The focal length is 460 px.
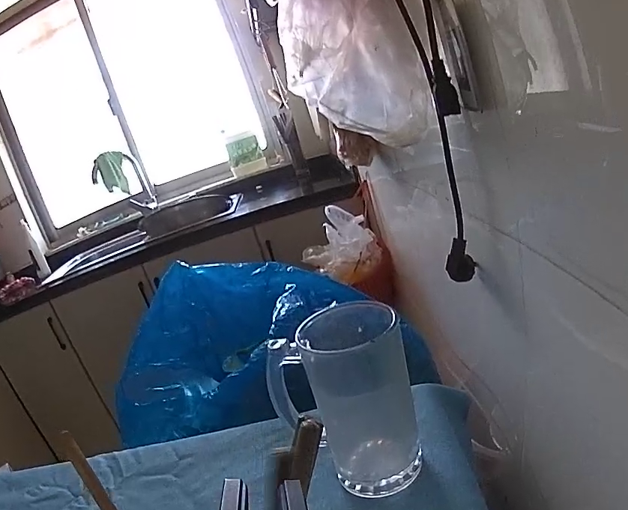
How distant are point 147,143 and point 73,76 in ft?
1.612

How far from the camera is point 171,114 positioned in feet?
6.084

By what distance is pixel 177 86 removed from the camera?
1.823 m

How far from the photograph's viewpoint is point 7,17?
5.357 ft

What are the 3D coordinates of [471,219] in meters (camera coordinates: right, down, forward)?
(0.189, -0.051, 0.536)

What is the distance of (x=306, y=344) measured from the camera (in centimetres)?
34.9

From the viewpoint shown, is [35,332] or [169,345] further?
[35,332]

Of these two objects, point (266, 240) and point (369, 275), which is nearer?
point (369, 275)

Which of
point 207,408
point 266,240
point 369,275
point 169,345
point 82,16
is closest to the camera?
point 207,408

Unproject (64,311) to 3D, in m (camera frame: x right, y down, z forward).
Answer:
(-0.835, 0.158, 1.380)

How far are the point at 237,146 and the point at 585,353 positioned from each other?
5.684 ft

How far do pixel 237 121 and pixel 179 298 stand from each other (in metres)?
1.328

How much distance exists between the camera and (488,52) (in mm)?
353

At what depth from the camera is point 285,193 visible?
4.913 feet

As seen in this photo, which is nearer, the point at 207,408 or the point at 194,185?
the point at 207,408

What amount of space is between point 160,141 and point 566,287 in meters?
1.839

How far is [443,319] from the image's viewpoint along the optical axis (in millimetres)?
793

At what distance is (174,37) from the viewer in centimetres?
176.0

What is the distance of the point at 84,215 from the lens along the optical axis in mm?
1946

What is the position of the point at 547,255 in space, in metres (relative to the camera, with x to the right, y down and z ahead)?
(0.202, -0.011, 0.365)

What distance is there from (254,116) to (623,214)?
5.852 ft

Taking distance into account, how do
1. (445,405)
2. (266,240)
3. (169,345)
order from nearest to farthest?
(445,405)
(169,345)
(266,240)

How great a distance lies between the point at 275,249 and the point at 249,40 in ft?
3.110
